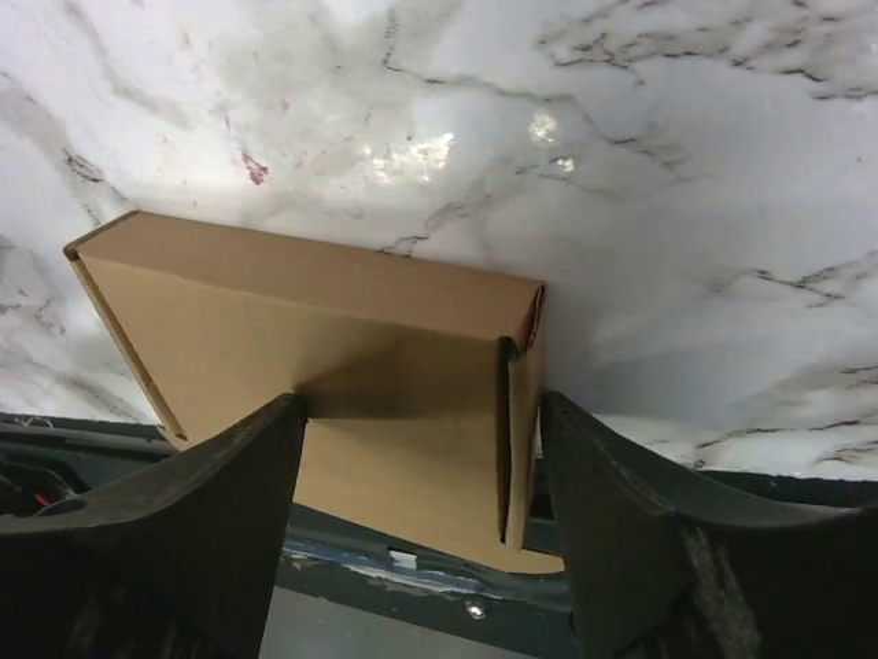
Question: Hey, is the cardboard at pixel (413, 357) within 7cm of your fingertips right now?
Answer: Yes

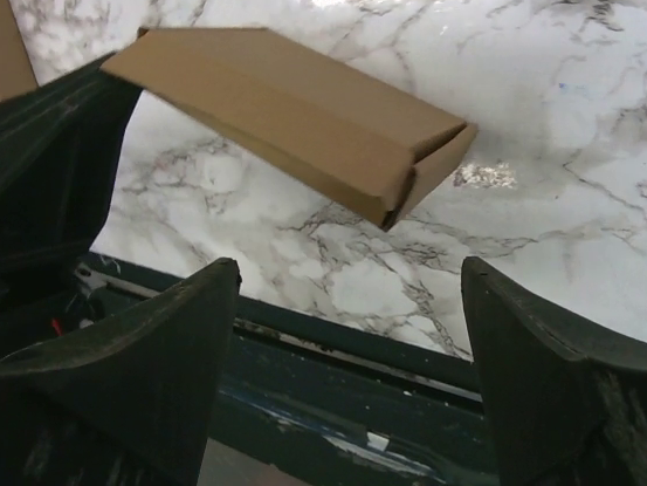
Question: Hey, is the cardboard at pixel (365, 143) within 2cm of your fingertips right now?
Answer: No

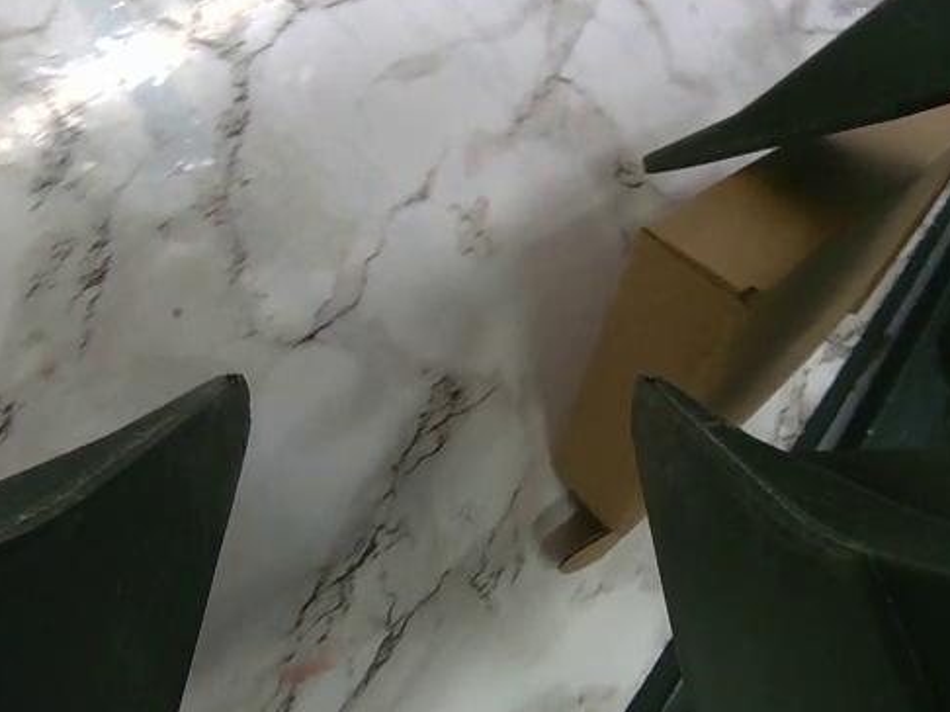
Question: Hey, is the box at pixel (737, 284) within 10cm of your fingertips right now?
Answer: Yes

